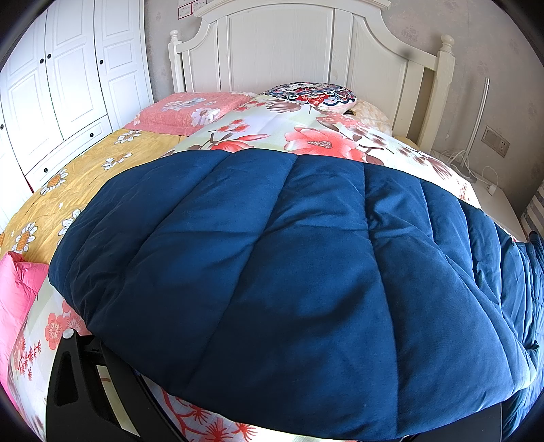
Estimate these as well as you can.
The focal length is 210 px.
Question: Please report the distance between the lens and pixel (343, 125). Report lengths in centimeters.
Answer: 21.1

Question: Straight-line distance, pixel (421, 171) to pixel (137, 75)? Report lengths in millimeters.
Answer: 1920

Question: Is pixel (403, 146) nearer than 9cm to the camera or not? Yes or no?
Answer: no

